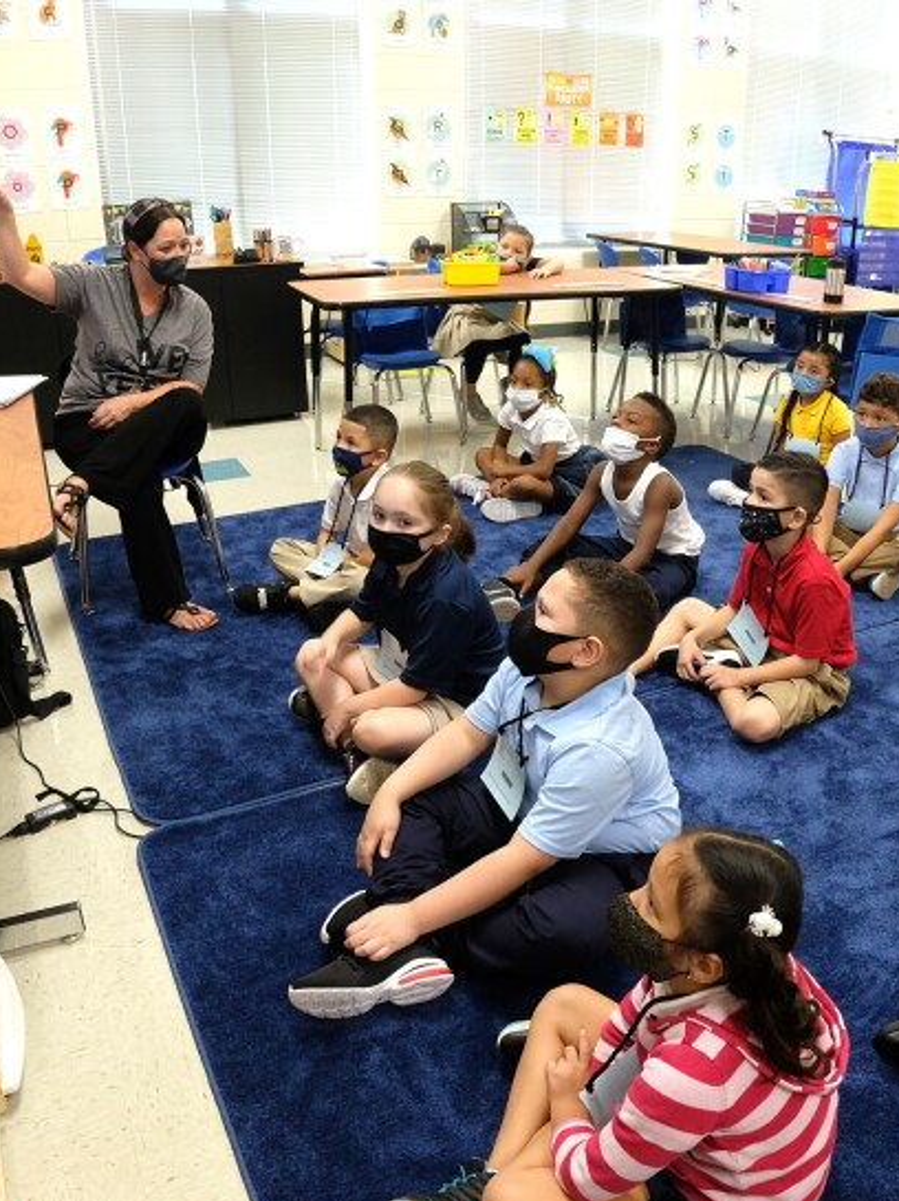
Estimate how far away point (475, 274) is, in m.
5.41
